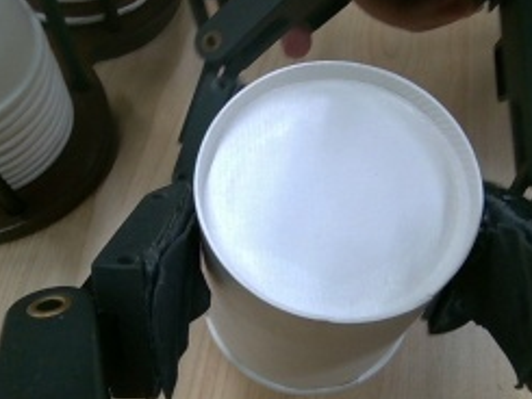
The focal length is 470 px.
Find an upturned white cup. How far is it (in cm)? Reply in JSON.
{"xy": [339, 200], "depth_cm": 8.7}
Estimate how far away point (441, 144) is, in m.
0.090
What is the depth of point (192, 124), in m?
0.127
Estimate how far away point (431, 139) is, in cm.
9.1
